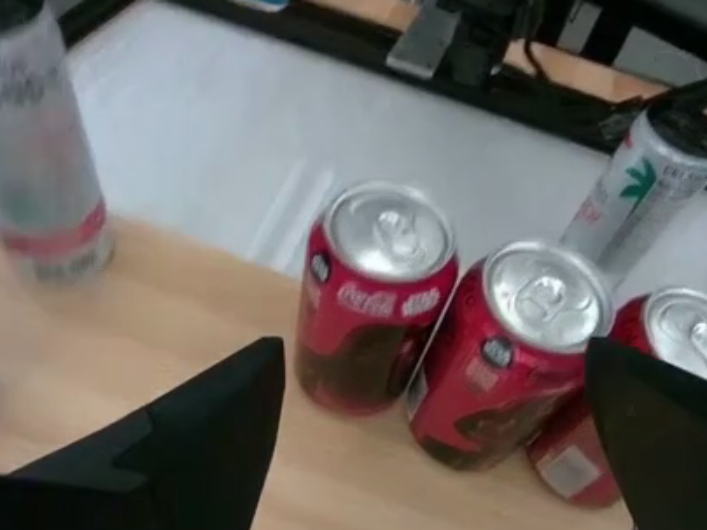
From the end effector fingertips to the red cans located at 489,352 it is 11.1 cm.
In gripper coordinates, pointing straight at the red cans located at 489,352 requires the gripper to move down.
